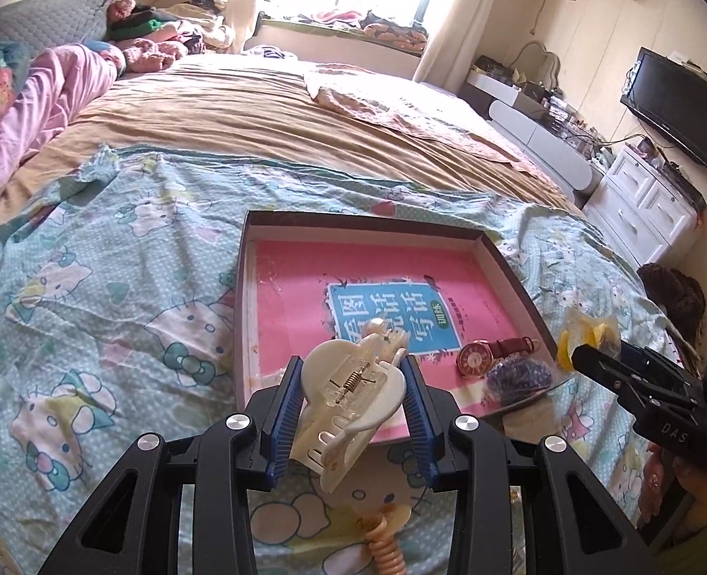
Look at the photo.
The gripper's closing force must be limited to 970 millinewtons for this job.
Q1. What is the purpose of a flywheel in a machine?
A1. A flywheel stores rotational energy and helps to keep the machine's speed steady.

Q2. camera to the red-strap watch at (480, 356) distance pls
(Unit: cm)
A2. 25.0 cm

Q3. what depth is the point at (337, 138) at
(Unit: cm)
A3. 55.7 cm

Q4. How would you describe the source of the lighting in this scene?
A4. Daylight from a window

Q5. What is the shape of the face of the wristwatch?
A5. Round

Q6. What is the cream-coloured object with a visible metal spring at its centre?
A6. It is a hair claw clip.

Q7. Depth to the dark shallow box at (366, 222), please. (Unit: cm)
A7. 33.4 cm

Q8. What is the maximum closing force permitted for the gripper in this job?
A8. The maximum permitted closing force is 970 millinewtons.

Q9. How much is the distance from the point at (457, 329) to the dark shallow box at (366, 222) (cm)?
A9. 15.1 cm

